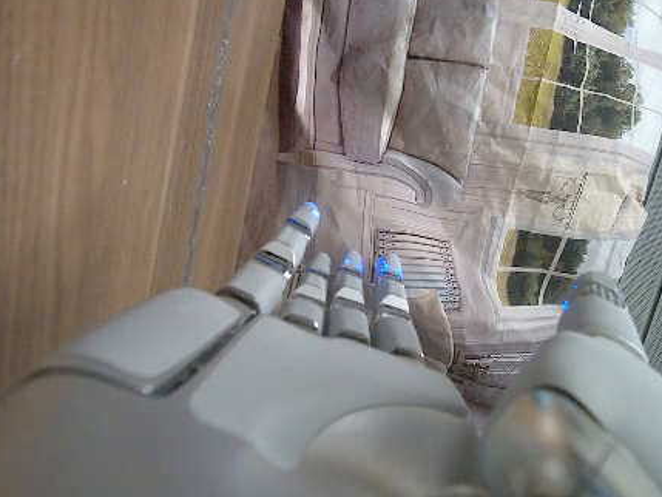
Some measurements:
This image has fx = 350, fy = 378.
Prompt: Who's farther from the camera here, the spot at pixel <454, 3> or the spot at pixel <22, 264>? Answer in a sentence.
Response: In this photo, of the spot at pixel <454, 3> and the spot at pixel <22, 264>, the more distant one is the spot at pixel <454, 3>.

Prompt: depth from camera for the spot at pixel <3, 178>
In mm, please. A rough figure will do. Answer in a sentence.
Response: The camera's distance to the spot at pixel <3, 178> comes out to 162 mm.

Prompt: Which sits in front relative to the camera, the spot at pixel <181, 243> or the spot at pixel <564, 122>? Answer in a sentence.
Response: Comparing how far the spot at pixel <181, 243> and the spot at pixel <564, 122> are from the camera, the nearer is the spot at pixel <181, 243>.

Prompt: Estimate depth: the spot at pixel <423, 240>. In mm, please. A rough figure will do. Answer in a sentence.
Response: The spot at pixel <423, 240> appears at a camera distance of 636 mm.

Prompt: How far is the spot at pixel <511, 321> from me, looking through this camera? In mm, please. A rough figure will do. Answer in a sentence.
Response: The spot at pixel <511, 321> appears at a camera distance of 659 mm.

